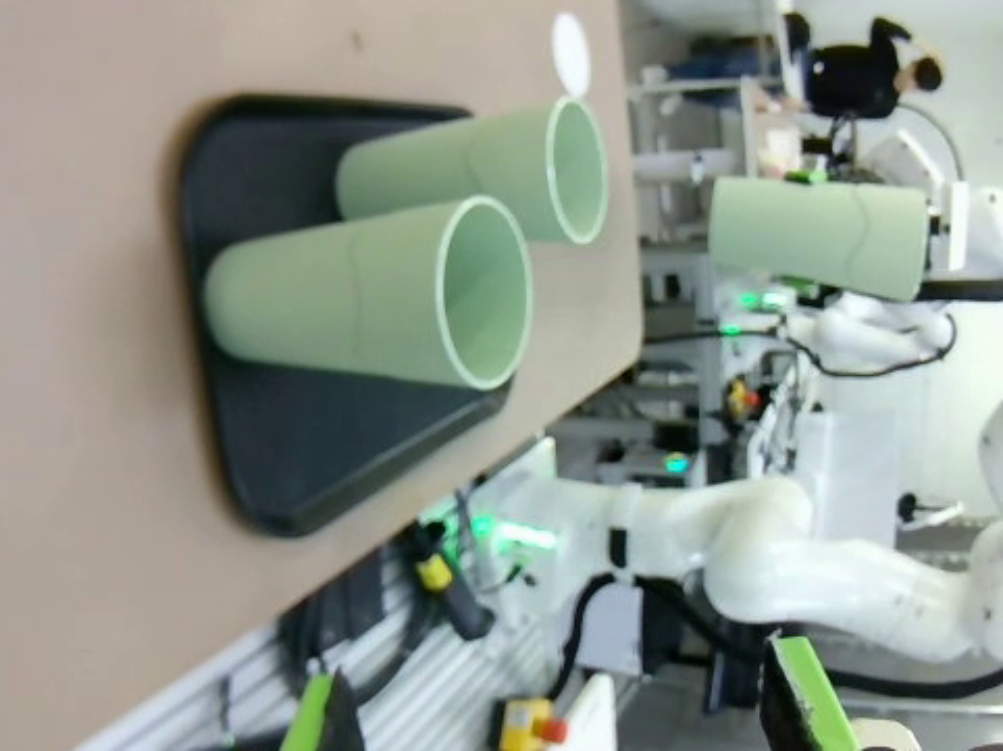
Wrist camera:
1. Could you tell me the width of the tray cups at (373, 288)?
approximately 74 millimetres
2. What is the depth value of the tray cups at (373, 288)?
approximately 319 millimetres
